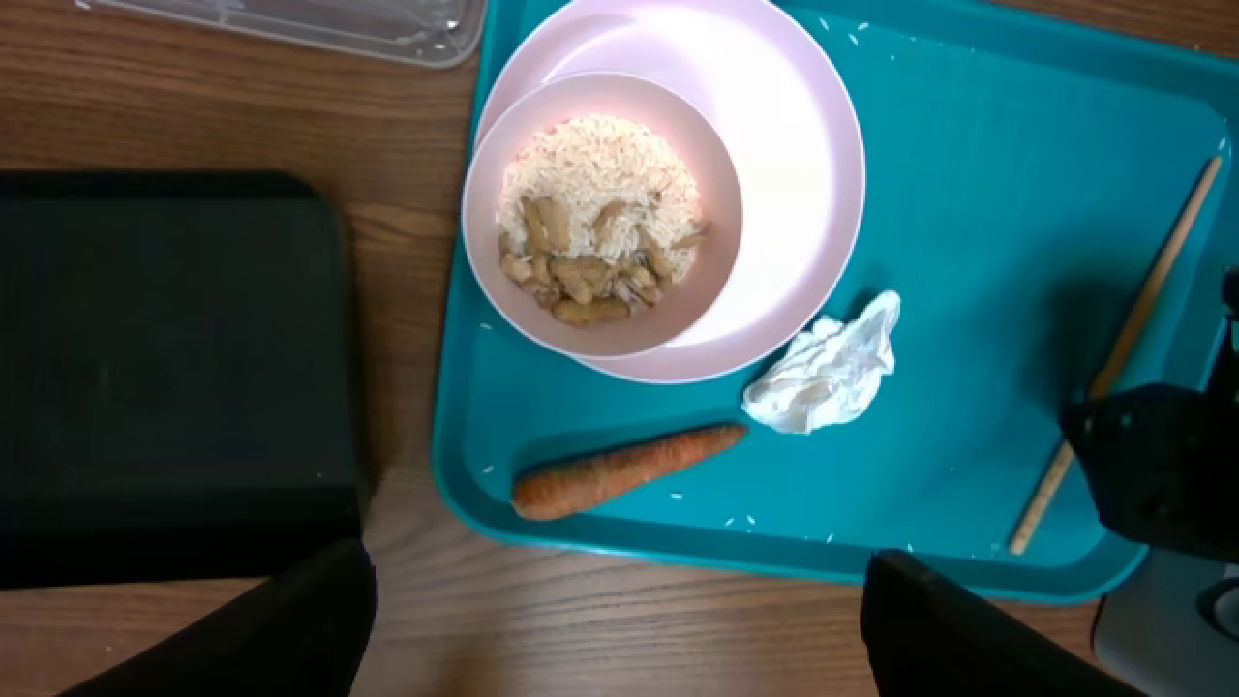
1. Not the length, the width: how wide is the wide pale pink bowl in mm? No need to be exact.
about 120 mm
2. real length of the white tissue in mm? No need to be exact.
about 91 mm
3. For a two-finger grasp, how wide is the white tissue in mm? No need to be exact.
about 49 mm
